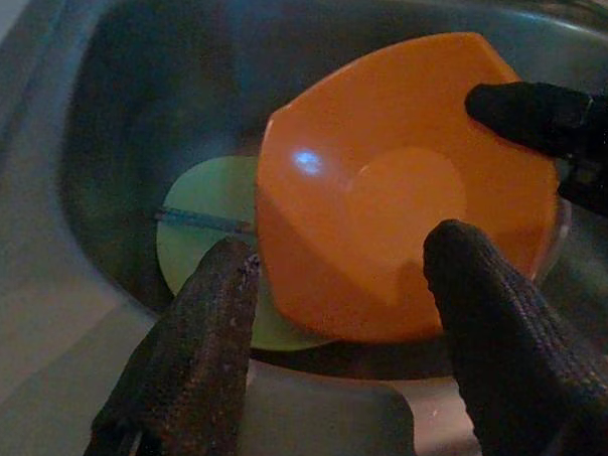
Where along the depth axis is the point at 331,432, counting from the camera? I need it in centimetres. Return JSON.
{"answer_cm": 8.6}

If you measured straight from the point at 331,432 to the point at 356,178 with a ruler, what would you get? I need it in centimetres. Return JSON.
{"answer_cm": 22.5}

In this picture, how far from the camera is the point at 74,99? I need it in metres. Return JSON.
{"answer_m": 0.184}

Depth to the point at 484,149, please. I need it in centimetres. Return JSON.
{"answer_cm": 22.9}

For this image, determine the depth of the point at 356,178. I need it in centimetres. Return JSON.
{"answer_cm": 29.4}

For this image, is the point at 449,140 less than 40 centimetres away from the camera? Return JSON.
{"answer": true}

